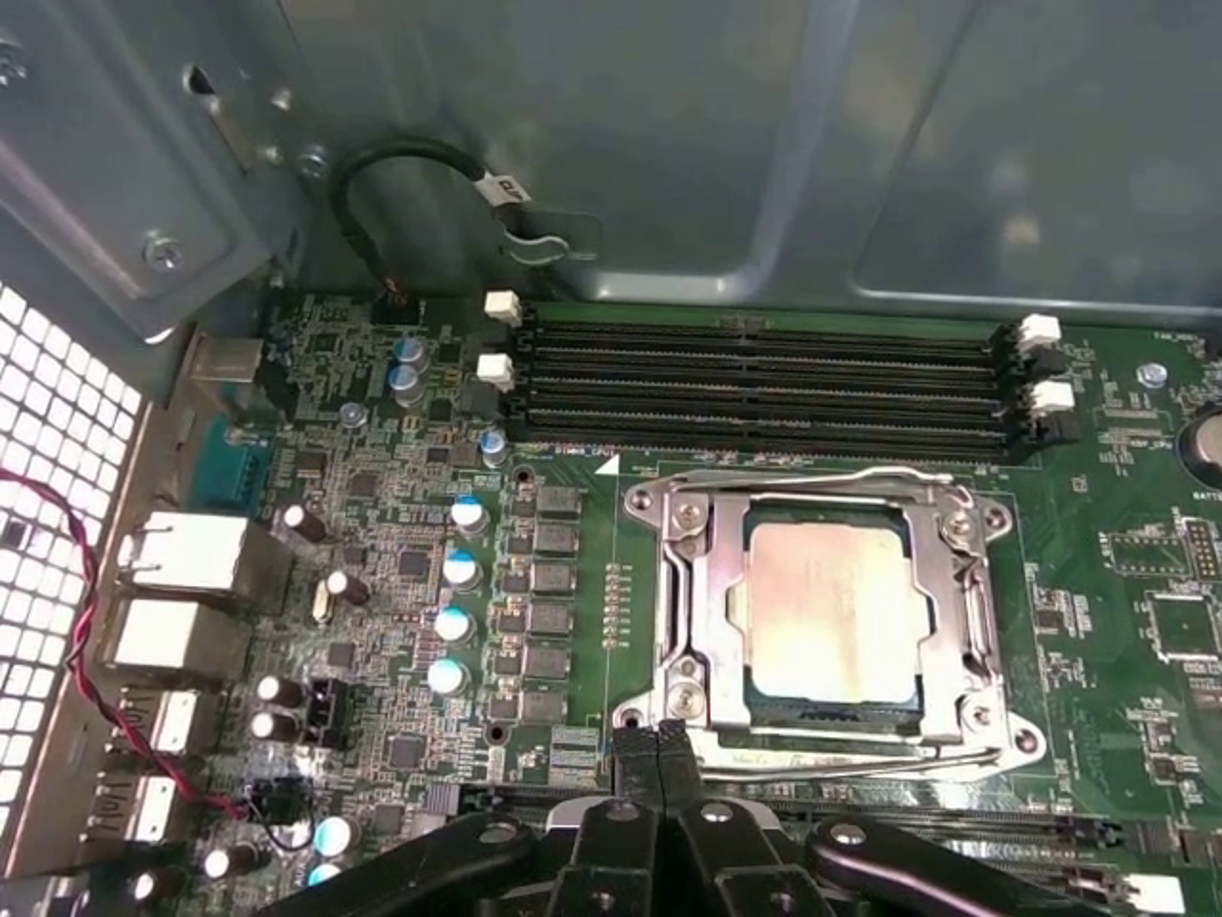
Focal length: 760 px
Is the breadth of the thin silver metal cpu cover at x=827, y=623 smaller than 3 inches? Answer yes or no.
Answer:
Yes.
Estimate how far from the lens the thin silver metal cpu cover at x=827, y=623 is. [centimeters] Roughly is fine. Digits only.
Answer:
18
